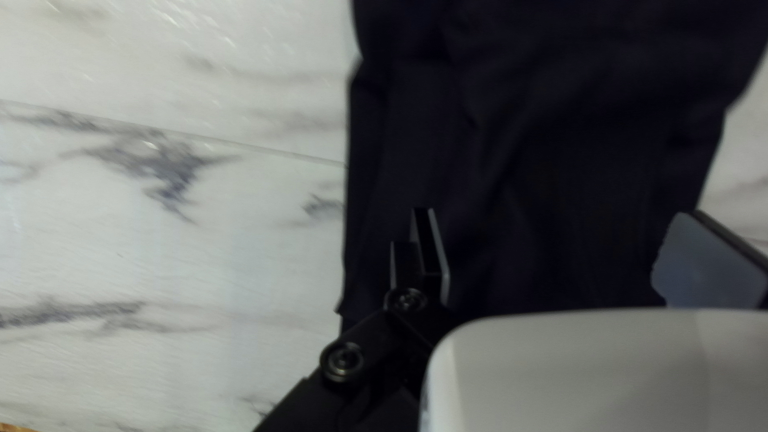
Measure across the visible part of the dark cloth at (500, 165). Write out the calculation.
Real span ~ 18.4 cm
Endpoints: (348, 165), (709, 165)
Span in the image = 709 - 348 = 361 px
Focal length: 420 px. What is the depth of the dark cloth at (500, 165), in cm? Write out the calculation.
Distance = focal length * real span / span in the image = 420 * 18.4 / 361 = 21.4 cm
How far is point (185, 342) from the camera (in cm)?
29.1
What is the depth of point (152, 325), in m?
0.288
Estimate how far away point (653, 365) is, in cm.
6.9
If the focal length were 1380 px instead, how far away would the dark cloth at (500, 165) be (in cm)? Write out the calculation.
Distance = focal length * real span / span in the image = 1380 * 18.4 / 361 = 70.3 cm
